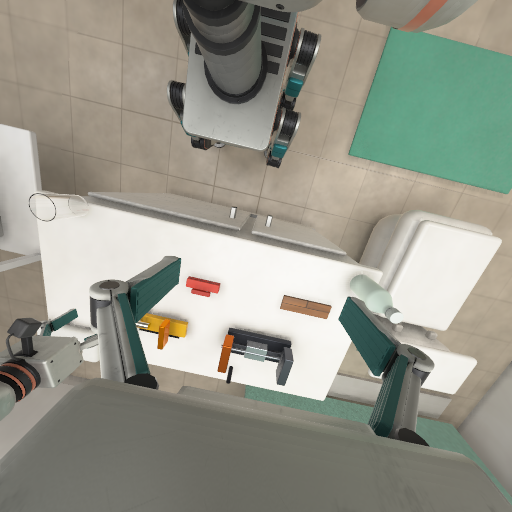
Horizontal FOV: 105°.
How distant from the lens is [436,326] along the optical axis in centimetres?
98.9

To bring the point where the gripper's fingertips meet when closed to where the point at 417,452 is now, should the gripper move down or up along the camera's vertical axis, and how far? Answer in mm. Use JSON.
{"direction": "down", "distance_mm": 16}

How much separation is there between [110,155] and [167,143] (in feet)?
1.235

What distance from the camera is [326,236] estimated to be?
1.307 metres

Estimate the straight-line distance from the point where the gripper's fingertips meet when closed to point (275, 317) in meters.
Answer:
0.526

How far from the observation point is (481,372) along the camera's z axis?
5.192ft

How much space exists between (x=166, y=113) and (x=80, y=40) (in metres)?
0.545

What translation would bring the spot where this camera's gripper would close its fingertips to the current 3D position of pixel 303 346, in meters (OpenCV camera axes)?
(0.163, 0.292, 0.522)

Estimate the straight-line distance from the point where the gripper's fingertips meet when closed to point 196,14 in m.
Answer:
0.524

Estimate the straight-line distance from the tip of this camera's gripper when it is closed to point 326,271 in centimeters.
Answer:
48.4

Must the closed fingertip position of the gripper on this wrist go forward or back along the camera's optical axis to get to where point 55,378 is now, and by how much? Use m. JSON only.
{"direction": "forward", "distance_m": 0.163}

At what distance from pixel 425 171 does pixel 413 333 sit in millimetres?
929

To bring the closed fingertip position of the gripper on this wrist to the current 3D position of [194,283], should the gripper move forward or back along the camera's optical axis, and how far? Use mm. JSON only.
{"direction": "forward", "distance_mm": 443}

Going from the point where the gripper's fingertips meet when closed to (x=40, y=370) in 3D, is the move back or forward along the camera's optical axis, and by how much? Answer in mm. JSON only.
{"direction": "forward", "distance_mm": 151}

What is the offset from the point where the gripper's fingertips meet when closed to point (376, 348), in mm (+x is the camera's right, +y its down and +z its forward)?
(70, 29, -48)

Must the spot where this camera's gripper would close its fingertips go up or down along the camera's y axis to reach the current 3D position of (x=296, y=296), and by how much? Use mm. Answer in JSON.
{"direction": "down", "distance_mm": 103}

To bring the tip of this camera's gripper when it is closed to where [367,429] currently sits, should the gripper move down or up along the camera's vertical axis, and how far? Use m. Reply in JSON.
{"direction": "down", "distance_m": 0.018}

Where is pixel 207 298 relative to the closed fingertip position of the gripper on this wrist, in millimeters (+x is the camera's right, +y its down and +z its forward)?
(-167, 113, 480)

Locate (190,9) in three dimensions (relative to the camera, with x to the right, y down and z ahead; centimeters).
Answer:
(-12.0, -45.3, 35.8)

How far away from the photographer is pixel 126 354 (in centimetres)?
7.0
